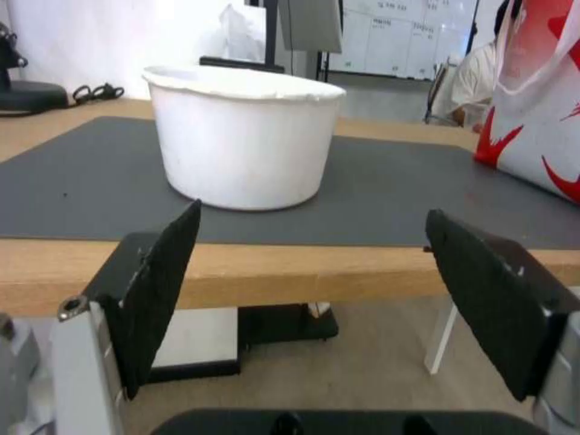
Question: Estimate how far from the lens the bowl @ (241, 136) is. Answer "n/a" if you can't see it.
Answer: The distance between the lens and the bowl @ (241, 136) is 10.5 inches.

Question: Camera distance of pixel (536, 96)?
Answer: The camera depth at pixel (536, 96) is 17.4 inches.

